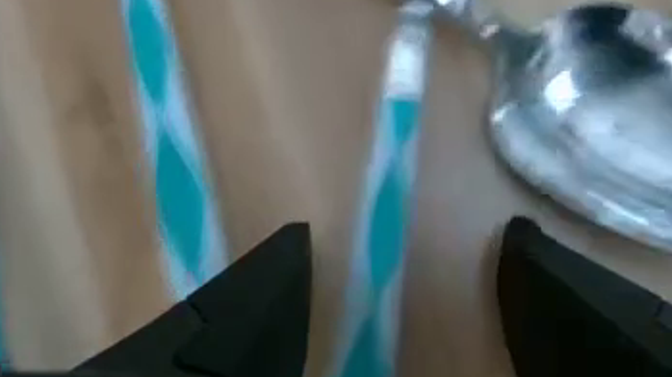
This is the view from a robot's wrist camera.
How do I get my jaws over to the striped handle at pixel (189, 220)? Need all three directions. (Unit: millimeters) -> Left: 37 mm, then up: 8 mm, then back: 6 mm.
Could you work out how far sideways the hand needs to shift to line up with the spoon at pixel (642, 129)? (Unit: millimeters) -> Right: 36 mm.
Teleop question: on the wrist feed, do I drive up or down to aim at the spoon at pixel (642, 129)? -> Up.
